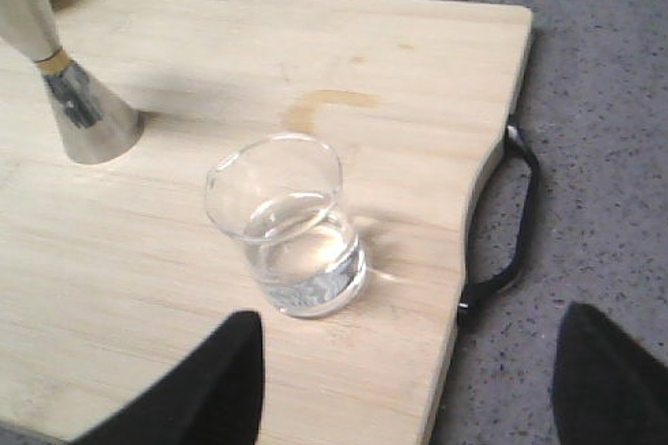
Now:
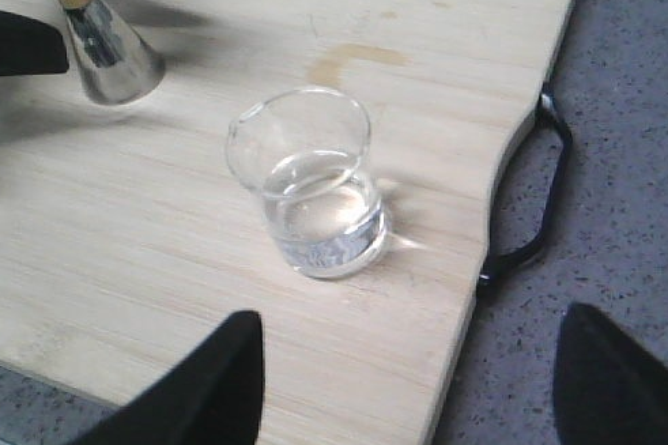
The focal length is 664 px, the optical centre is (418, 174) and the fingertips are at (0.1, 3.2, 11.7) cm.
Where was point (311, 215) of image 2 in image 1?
[292, 256]
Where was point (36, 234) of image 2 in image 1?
[24, 294]
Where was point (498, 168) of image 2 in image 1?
[471, 199]
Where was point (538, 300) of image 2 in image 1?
[517, 324]
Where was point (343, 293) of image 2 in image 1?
[327, 330]
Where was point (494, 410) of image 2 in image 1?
[481, 435]
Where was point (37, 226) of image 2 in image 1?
[26, 285]
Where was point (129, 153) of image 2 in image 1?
[112, 208]
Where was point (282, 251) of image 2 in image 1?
[265, 293]
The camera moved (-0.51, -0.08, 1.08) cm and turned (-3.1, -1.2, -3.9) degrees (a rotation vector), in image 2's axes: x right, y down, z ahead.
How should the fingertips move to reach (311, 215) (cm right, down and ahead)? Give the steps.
Match in image 1: (292, 256)
Lens distortion: small
Corrected for the turn = (292, 256) rotated by (3.1, 1.2, 3.9) degrees = (303, 211)
Parallax in x = 303 − 311 = -8 px, too small to triangulate
Depth ≈ 23.6 cm
Right of the camera = (x − centre x) × depth / focal length = (311 − 418) × 23.6 / 664 = -3.8 cm
Down from the camera = (y − centre y) × depth / focal length = (215 − 174) × 23.6 / 664 = 1.5 cm
Offset = (right, down, depth) − fingertips = (-3.8, 1.5, 23.6) − (0.1, 3.2, 11.7) = (-3.9, -1.7, 11.9) cm
If I closed now, would that point be between the fingertips? no
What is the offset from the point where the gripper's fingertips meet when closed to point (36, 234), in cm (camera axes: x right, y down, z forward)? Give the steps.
Match in image 1: (24, 294)
Lens distortion: small
Corrected for the turn = (24, 294) rotated by (3.1, 1.2, 3.9) degrees = (39, 230)
Parallax in y = 230 − 234 = -4 px, too small to triangulate
Depth ≈ 28.7 cm
Right of the camera ≈ -16.3 cm
Down from the camera ≈ 2.6 cm
Offset = (right, down, depth) − fingertips = (-16.3, 2.6, 28.7) − (0.1, 3.2, 11.7) = (-16.4, -0.6, 17.0) cm
If I closed now, would that point be between the fingertips? no
